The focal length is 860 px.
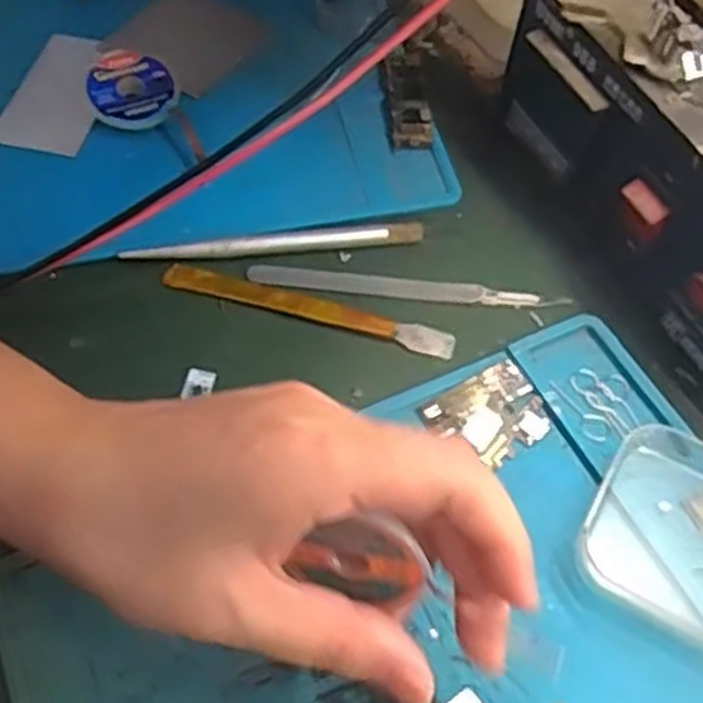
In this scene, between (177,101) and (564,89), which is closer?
(564,89)

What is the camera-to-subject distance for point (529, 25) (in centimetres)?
34.0

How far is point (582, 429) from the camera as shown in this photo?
0.326 m

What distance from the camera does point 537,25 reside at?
1.102 ft

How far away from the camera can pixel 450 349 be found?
34.2 cm

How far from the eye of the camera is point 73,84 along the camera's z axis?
0.385 meters

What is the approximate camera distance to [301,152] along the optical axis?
39.6 centimetres

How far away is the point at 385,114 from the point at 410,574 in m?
0.237

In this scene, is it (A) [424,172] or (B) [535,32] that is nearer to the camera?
(B) [535,32]

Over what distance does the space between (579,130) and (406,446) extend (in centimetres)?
16.8

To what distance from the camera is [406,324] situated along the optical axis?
0.347 m

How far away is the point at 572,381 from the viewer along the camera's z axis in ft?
1.100

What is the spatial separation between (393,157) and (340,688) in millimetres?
228

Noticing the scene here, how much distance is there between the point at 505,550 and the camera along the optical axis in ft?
0.751

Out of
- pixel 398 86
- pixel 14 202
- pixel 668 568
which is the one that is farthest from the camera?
pixel 398 86

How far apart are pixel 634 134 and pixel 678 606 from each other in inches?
6.33

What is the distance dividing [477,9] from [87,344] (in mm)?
260

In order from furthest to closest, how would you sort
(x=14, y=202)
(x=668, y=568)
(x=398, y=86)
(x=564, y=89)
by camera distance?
(x=398, y=86) > (x=14, y=202) > (x=564, y=89) > (x=668, y=568)

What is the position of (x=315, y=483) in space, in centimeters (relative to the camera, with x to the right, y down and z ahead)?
(-0.9, 3.3, 21.6)

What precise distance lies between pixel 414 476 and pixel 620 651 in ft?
0.367

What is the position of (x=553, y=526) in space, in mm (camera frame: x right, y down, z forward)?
(69, 60, 305)

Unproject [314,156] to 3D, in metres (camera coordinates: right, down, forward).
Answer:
(-0.017, -0.091, 0.395)

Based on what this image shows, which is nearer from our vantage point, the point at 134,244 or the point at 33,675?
the point at 33,675
